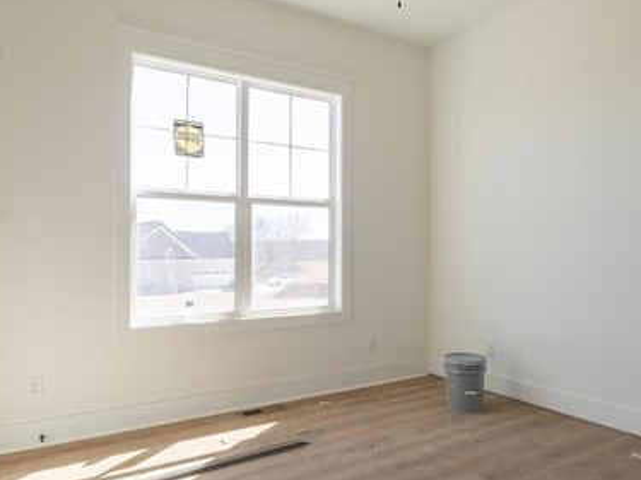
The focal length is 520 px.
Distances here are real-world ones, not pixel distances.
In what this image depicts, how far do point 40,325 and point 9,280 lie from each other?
32cm

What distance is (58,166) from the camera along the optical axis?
3.48 metres

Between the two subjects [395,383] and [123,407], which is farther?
[395,383]

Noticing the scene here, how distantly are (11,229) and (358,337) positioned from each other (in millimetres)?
2694

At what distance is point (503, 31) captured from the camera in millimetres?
4263

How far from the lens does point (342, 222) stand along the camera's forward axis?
4554mm

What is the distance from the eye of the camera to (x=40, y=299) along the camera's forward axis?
3414 mm

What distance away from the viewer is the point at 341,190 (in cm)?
456

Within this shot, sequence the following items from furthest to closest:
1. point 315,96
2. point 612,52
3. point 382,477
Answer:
point 315,96 > point 612,52 > point 382,477

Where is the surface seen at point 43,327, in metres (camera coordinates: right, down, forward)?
(-1.70, 0.54, 3.42)

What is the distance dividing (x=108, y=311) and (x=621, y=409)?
348cm

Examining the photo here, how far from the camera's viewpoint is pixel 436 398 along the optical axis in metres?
4.16

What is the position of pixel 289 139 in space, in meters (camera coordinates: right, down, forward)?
(-0.24, -0.84, 4.41)

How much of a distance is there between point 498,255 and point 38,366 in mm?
3413

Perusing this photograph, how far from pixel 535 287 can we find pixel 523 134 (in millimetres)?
1236

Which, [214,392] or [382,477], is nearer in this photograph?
[382,477]

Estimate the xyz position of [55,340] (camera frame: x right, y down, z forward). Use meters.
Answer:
(-1.64, 0.63, 3.45)

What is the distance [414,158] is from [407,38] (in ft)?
3.59

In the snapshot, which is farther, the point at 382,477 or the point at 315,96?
the point at 315,96

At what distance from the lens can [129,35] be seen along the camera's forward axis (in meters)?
3.67

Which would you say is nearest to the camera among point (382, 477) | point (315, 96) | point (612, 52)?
point (382, 477)

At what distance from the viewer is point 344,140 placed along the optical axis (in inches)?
179

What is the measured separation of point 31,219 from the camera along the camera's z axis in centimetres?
339
